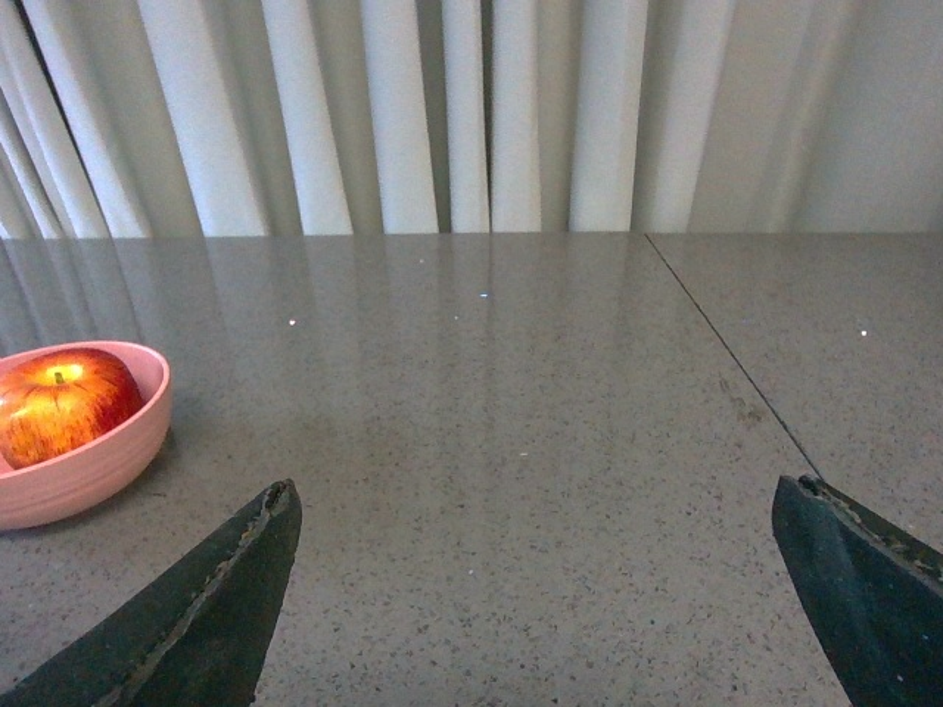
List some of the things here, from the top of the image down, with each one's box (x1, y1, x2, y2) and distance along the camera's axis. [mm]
- white curtain: [0, 0, 943, 239], 677 mm
- pink bowl: [0, 340, 171, 530], 292 mm
- red apple: [0, 346, 144, 468], 313 mm

